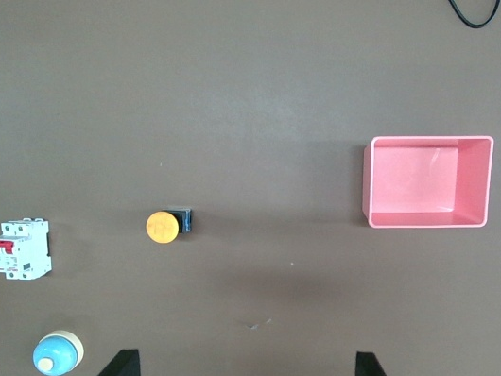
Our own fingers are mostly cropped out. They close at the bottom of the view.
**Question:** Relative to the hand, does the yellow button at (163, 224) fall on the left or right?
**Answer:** Left.

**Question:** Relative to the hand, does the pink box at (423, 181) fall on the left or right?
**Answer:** Right.

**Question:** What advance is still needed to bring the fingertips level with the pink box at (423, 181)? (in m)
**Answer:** Roughly 0.349 m.

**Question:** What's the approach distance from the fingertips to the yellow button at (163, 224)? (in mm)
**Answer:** Roughly 285 mm.

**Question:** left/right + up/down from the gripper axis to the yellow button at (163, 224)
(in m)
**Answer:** Left: 0.122 m, up: 0.032 m.

